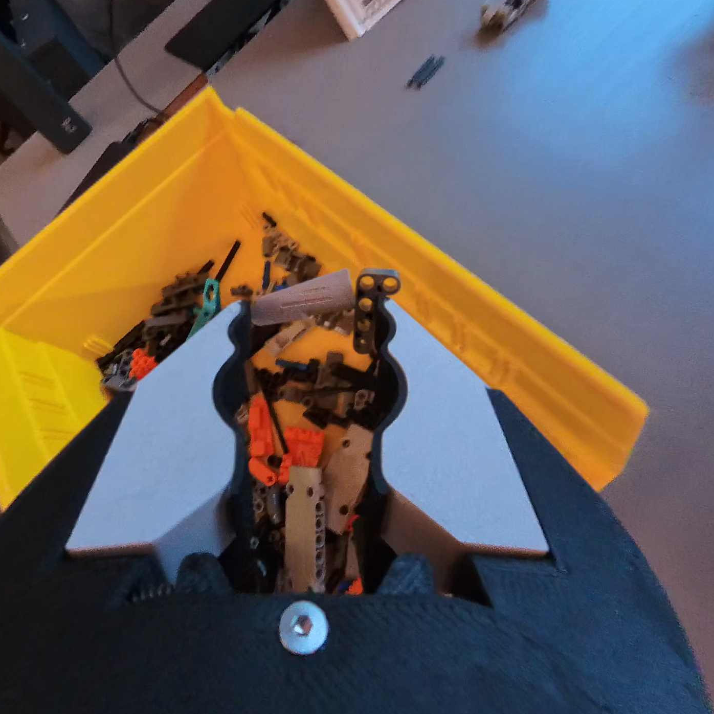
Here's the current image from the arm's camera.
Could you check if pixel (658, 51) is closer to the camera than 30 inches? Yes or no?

yes

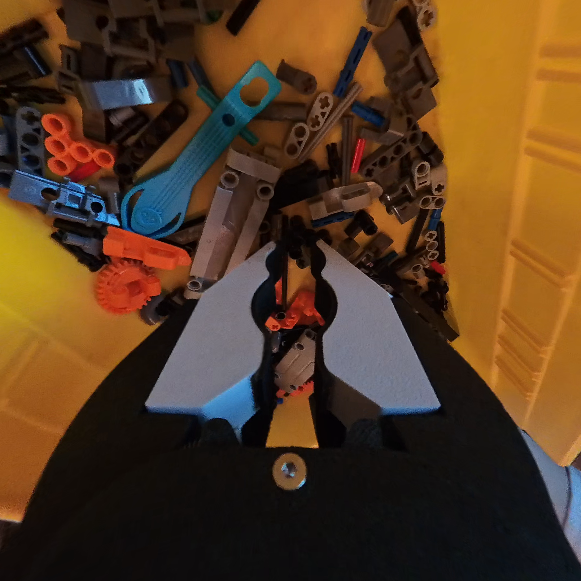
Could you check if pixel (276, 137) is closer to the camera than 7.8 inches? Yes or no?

yes

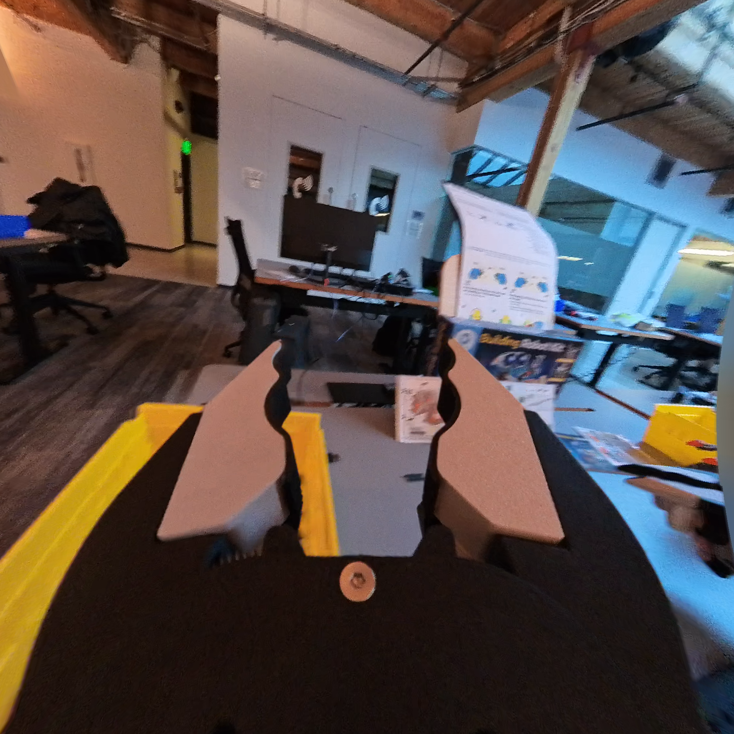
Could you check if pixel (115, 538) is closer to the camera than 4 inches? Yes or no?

yes

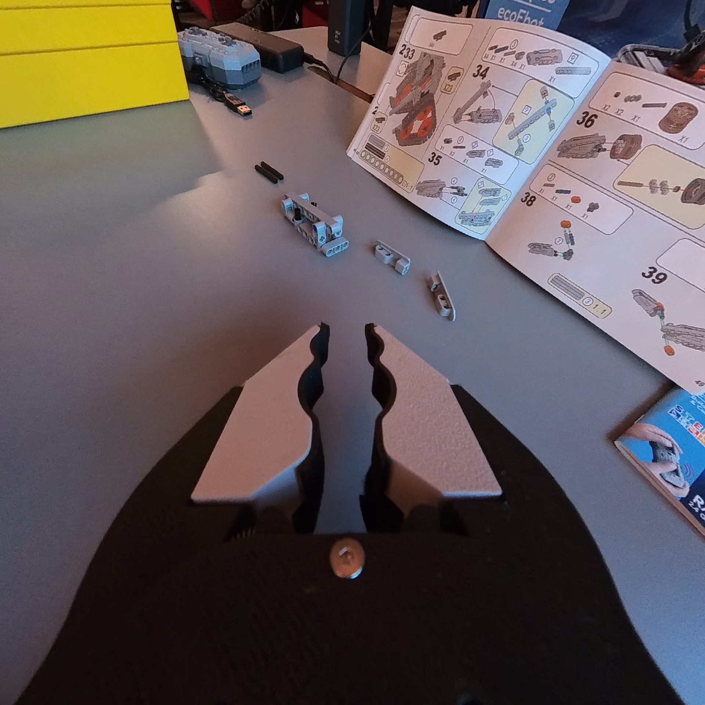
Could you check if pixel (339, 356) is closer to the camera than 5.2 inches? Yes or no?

no

